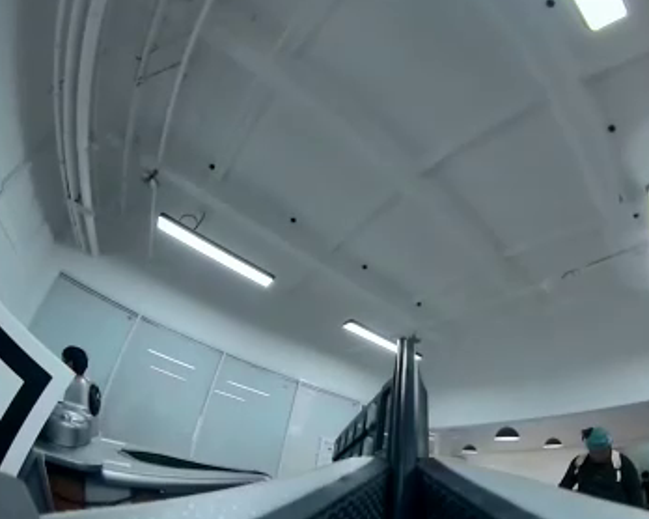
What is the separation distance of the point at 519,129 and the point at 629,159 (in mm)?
996

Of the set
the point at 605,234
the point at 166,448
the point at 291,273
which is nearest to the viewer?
the point at 605,234

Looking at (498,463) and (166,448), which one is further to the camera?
(498,463)

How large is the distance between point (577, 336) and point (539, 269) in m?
1.129

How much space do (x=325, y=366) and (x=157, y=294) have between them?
7.965 ft

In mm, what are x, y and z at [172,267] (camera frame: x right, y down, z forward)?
(-1912, 53, 3557)

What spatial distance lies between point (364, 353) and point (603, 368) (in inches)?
140.01

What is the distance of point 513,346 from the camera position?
3.300m

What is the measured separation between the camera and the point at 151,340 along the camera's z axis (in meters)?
3.064

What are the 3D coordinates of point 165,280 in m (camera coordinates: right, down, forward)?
(-1.965, 0.201, 3.445)

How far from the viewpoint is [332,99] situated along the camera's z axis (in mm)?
2282

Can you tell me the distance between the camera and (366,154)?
2.530 metres

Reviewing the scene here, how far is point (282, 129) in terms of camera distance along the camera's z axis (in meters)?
2.614

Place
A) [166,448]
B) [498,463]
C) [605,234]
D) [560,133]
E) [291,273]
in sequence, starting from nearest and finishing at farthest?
[560,133]
[605,234]
[166,448]
[291,273]
[498,463]

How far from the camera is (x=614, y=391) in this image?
1819mm

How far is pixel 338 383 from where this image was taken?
13.048ft

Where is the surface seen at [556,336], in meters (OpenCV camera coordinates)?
(3.063, 0.941, 2.797)

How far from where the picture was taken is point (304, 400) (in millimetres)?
3608

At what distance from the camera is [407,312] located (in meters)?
3.841

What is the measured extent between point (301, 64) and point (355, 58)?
43.1cm

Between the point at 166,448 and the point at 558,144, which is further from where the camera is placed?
the point at 166,448

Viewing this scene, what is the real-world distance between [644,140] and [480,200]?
1544mm
